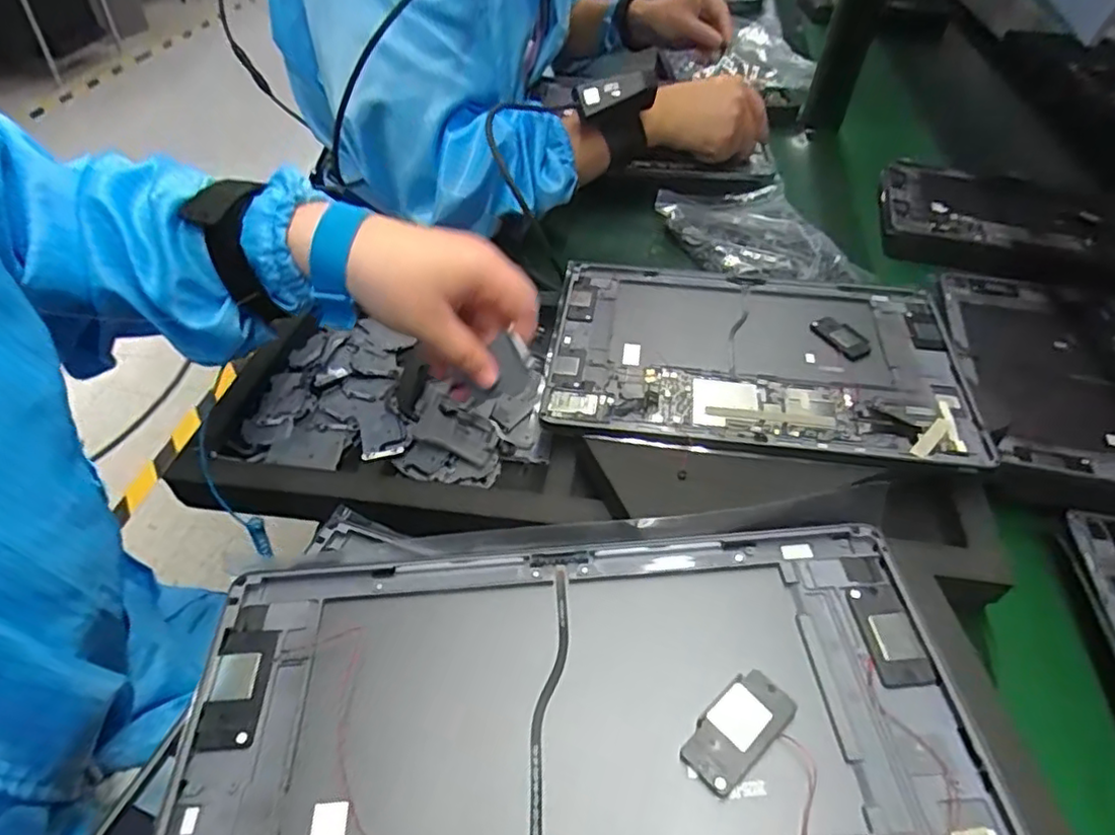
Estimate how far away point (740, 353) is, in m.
0.419
